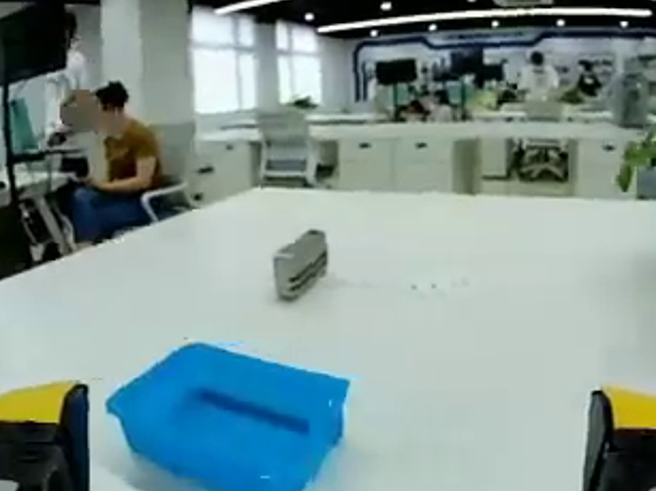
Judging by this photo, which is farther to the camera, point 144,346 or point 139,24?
point 139,24

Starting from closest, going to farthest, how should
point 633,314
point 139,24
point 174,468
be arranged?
point 174,468 < point 633,314 < point 139,24

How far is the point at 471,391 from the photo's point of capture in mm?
414

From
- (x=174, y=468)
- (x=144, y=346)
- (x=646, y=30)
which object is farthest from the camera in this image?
(x=646, y=30)

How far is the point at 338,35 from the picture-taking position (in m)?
4.409

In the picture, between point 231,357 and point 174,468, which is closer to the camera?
point 174,468

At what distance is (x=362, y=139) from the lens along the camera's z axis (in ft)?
8.998

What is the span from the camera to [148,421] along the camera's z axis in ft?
1.000

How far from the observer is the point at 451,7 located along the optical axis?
4146 millimetres

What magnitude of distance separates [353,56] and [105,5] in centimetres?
260.7

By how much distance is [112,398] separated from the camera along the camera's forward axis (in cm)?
31.0

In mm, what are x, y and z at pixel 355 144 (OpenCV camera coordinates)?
(173, -629, 2764)

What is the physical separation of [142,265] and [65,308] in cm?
16.8

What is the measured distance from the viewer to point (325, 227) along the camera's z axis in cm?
89.1

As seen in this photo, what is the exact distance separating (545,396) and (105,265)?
0.634 m

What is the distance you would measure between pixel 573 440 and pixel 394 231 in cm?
59.2

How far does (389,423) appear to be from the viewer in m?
0.375

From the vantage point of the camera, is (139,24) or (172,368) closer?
(172,368)

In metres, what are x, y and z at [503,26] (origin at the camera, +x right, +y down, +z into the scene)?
(1.862, -2.251, 4.092)

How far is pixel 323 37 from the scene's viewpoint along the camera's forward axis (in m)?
4.380

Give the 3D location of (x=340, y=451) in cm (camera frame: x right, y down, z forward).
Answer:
(1.0, 16.9, 34.3)

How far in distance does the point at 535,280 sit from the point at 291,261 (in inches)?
14.61

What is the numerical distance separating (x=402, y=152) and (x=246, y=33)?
2.607 metres
